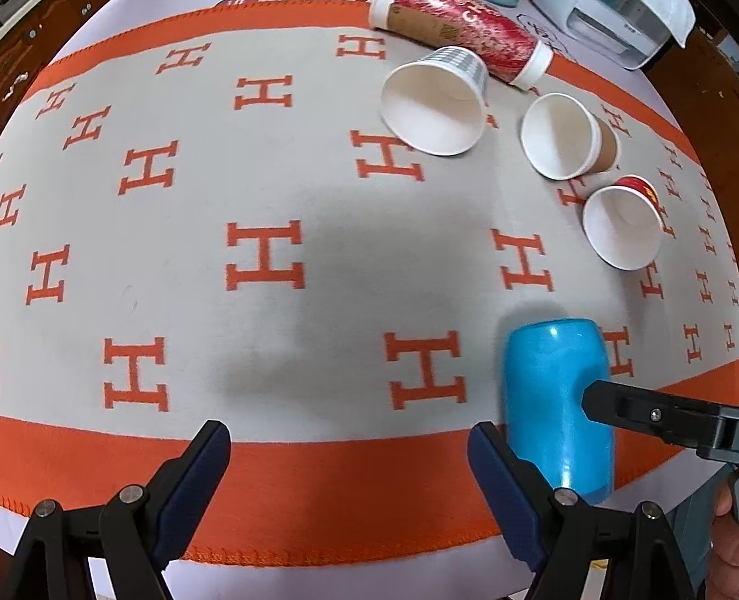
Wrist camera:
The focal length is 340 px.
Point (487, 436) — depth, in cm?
10.1 centimeters
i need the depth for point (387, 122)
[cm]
22.4 centimeters
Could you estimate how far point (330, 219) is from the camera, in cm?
20.7 centimeters
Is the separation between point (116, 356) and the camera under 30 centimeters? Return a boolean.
True
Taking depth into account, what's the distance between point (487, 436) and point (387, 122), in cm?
21.6 centimeters
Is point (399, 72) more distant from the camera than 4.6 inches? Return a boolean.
True
